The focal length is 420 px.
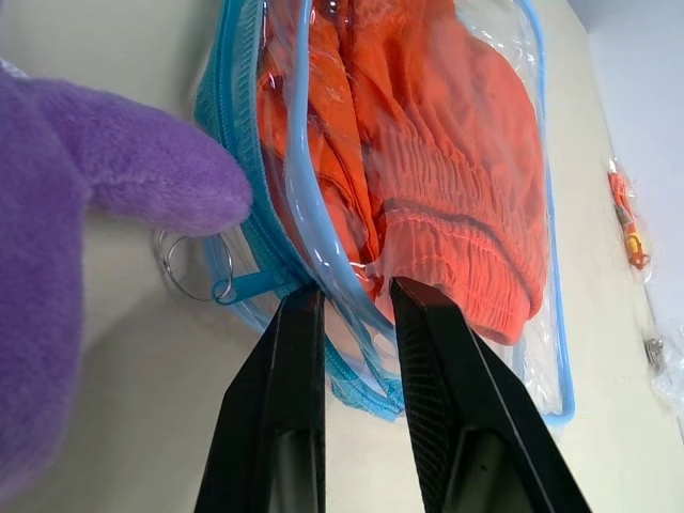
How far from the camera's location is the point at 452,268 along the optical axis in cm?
12.8

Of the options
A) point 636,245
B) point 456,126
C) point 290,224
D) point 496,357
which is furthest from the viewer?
point 636,245

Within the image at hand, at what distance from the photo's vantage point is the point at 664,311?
0.545m

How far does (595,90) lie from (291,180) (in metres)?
0.784

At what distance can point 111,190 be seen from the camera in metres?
0.089

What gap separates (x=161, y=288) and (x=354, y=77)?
0.288ft

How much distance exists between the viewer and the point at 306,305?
82 mm

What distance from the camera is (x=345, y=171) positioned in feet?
0.385

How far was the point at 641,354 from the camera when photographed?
1.548 ft

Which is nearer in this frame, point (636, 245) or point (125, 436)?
point (125, 436)

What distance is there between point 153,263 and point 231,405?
6.4cm

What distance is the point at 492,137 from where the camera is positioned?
161 millimetres

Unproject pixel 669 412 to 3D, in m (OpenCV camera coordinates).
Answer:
(0.390, 0.182, 0.486)

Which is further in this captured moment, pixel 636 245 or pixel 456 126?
pixel 636 245

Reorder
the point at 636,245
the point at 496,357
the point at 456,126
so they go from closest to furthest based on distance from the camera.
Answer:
the point at 496,357 → the point at 456,126 → the point at 636,245

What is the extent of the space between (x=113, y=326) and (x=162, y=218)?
0.029m

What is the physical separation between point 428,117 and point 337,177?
48mm

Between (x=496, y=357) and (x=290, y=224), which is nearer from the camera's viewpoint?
(x=496, y=357)

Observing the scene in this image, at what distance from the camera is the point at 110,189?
8.8 cm

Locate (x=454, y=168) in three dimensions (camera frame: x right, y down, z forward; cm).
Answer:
(4.0, -3.0, 14.1)

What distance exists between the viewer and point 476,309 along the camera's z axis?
134mm

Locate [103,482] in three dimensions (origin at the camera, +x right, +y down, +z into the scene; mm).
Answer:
(-50, 49, 90)

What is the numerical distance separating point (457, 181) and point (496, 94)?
0.053 m
